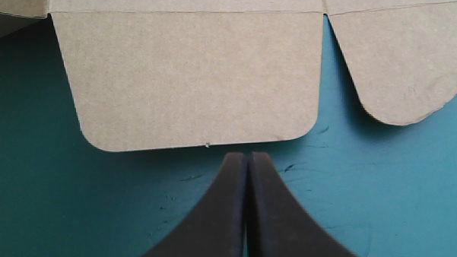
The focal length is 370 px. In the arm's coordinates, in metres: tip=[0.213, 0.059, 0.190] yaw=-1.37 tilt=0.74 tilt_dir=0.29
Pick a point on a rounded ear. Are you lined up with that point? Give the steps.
Rounded ear: pixel (410, 61)
Spot straight below the gripper: (258, 202)
Gap right in the picture ≈ 0.101 m
Gap up in the picture ≈ 0.091 m
Picture right, in the arm's axes = (cos(yaw), sin(yaw)) = (cos(-1.37), sin(-1.37)) = (0.199, -0.980)
Picture up, in the arm's axes = (-sin(yaw), cos(yaw)) = (0.980, 0.199)
Move = gap right × picture right + gap up × picture up = 0.101 × (0.199, -0.980) + 0.091 × (0.980, 0.199) = (0.109, -0.081) m
Goal = tip + move = (0.213, 0.059) + (0.109, -0.081) = (0.322, -0.022) m
Distance to move = √(0.109² + (-0.081)²) = 0.136 m
Lined up (within 0.02 m)? 0.136 ≥ 0.02, so no
